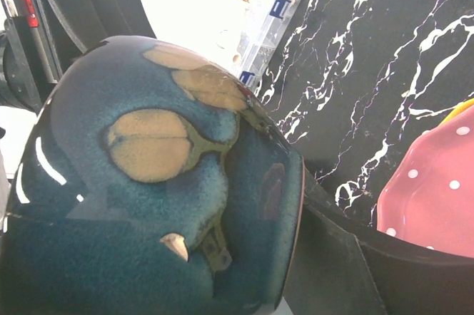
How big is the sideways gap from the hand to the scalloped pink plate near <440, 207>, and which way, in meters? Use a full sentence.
The lateral offset of the scalloped pink plate near <440, 207> from the gripper fingertips is 0.169 meters to the right.
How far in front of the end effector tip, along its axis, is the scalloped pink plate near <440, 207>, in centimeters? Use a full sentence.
The scalloped pink plate near <440, 207> lies ahead of the gripper tips, along the gripper axis, by 2.7 centimeters.
